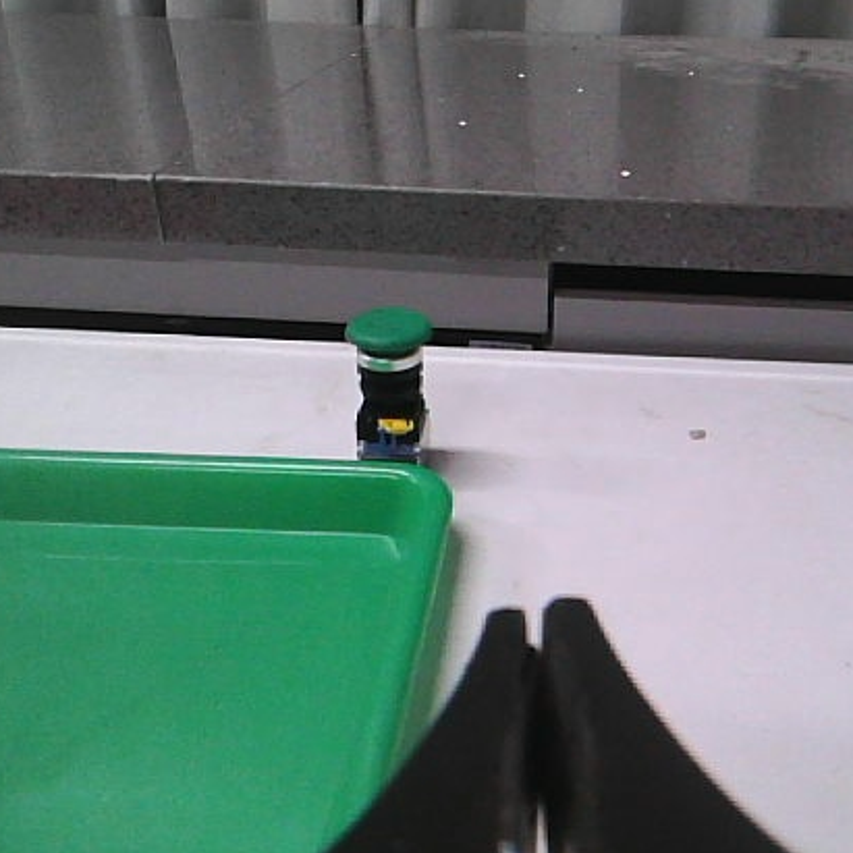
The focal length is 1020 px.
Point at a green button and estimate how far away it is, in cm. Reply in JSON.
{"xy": [393, 333], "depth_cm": 44.6}
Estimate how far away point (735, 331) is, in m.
0.605
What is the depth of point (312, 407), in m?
0.545
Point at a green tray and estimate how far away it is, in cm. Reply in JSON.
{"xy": [148, 661], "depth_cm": 37.3}
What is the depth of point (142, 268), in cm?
61.3
